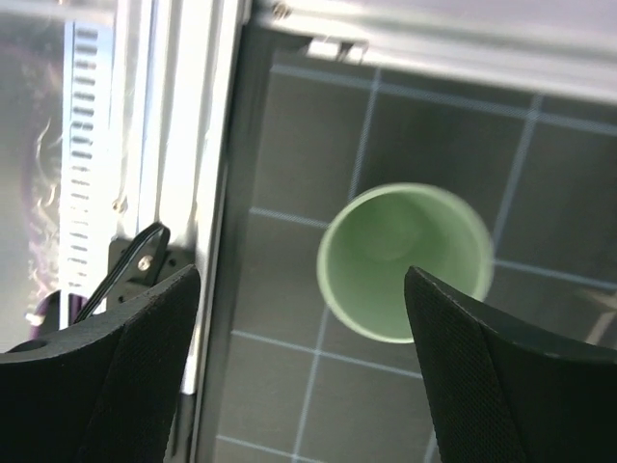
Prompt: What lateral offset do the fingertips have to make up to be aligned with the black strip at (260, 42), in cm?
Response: 3.1 left

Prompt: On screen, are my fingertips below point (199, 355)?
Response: no

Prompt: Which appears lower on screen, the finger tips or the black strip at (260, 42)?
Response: the finger tips

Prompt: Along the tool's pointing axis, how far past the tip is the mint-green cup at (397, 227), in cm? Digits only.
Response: 10.1

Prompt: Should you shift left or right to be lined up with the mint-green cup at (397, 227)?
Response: right

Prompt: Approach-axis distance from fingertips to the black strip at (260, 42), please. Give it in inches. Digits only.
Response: 8.0

